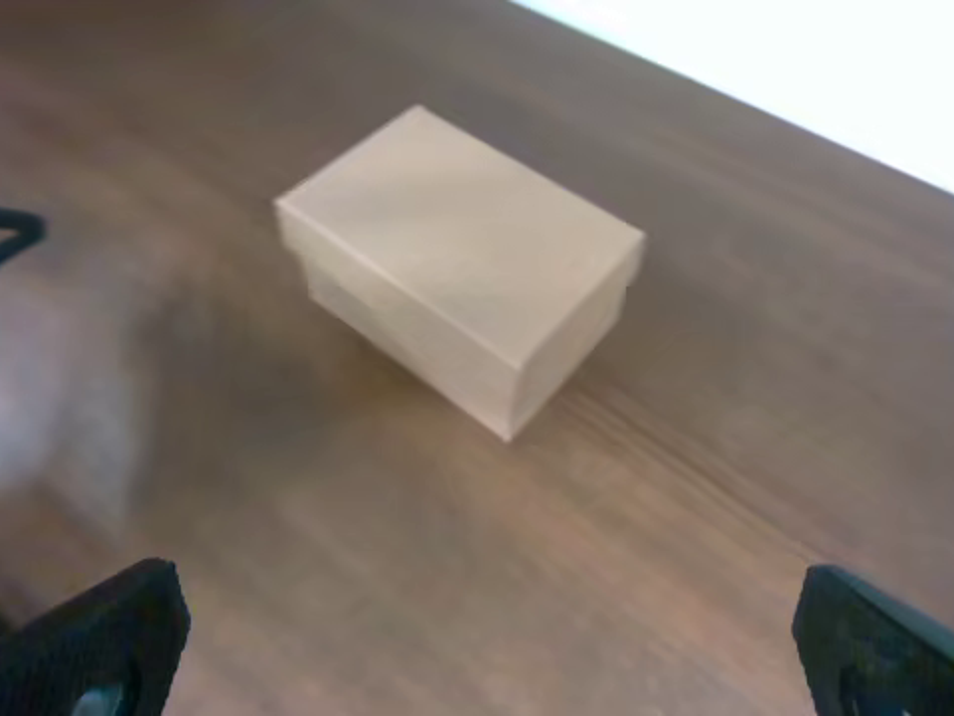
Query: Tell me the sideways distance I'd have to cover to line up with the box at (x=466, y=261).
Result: left 0.019 meters
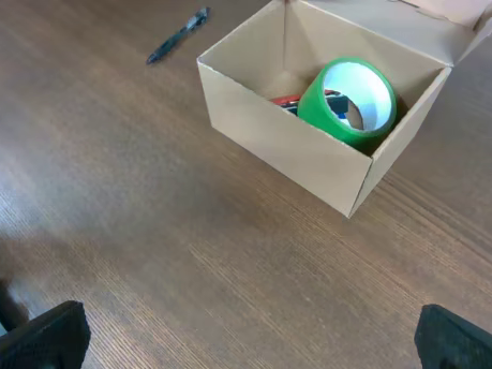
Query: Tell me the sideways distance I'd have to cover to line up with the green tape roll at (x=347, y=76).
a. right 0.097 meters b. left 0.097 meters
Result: a
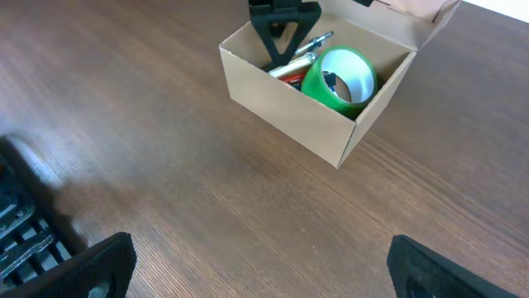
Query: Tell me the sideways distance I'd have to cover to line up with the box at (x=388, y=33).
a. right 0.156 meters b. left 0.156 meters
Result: a
